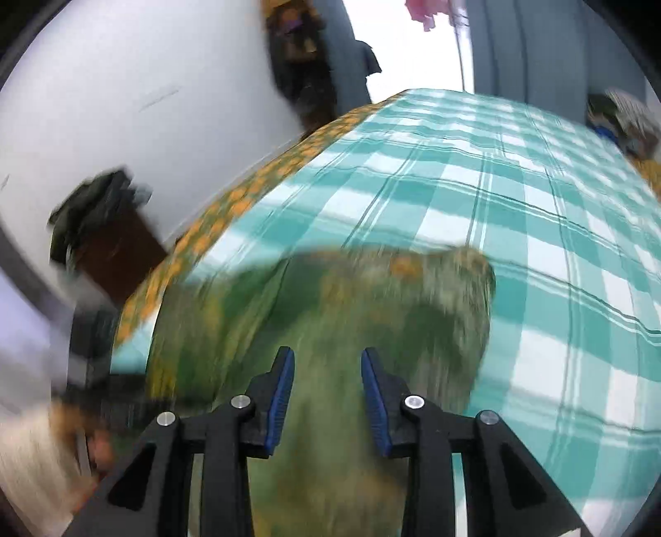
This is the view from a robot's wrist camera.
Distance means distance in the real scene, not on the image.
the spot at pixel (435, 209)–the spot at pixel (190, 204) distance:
72.6 in
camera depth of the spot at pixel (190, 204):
65.8 in
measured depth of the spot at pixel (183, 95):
45.6 in
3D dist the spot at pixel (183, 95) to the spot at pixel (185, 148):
16.3 in
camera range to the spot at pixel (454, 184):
16.6 in
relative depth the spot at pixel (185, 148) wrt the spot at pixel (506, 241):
42.6 in
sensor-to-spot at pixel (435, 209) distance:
15.2 in
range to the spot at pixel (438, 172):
18.0 in
